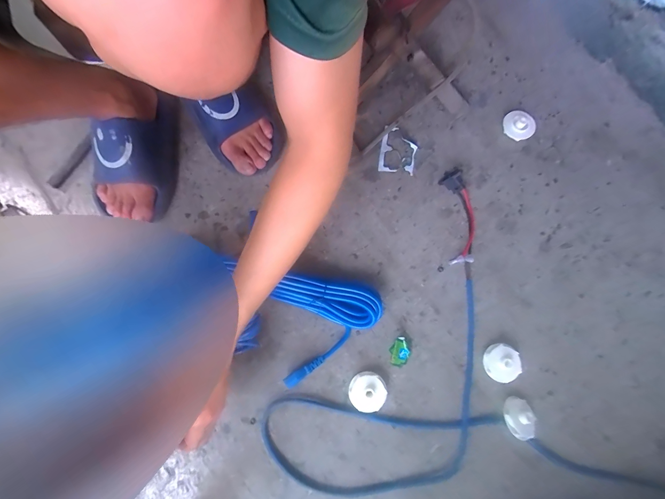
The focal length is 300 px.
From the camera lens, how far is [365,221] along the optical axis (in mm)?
515

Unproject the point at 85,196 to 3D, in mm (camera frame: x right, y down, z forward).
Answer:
(-424, -91, 516)

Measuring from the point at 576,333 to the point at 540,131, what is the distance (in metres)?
0.363

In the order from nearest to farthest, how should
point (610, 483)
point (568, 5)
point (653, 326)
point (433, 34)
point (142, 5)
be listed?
point (142, 5) < point (610, 483) < point (653, 326) < point (433, 34) < point (568, 5)

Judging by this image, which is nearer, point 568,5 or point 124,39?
point 124,39

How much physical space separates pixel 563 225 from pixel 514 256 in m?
0.104

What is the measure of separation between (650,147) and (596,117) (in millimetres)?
114

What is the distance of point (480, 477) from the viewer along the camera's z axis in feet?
1.431

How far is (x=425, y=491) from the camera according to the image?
0.433m

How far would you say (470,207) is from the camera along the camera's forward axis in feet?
1.728

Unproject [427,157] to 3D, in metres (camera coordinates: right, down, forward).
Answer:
(0.171, -0.165, 0.541)

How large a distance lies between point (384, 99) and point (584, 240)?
1.415 ft

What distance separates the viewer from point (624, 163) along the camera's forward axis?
0.543m

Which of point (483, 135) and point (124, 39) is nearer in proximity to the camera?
point (124, 39)

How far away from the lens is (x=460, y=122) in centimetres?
55.6

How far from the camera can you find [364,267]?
0.497m

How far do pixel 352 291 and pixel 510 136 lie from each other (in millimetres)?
414

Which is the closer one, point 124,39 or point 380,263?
point 124,39

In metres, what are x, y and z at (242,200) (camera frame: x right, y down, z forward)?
(-0.153, -0.083, 0.514)

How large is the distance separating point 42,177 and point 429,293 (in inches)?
27.08

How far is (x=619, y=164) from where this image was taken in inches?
21.44

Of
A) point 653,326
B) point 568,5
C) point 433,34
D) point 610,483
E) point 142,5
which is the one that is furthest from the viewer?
point 568,5

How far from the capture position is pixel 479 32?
22.68 inches
